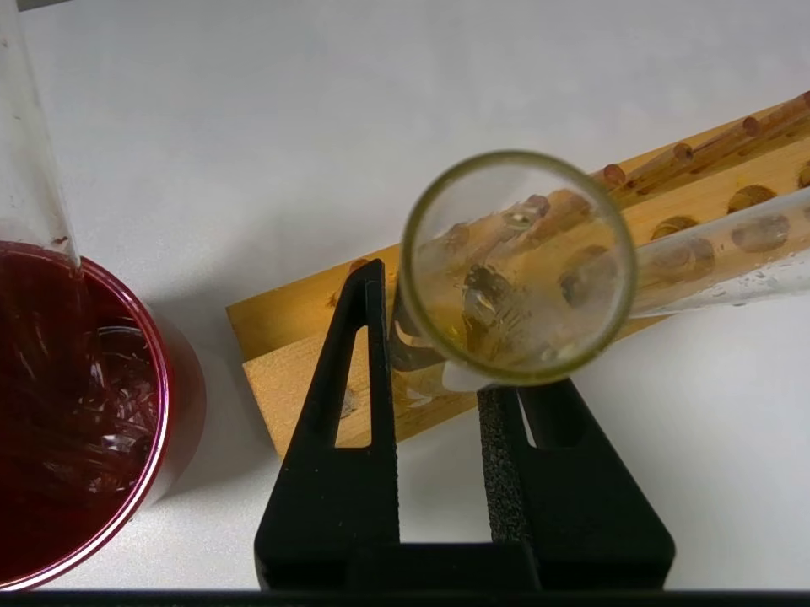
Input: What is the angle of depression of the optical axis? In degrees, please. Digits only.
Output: 76
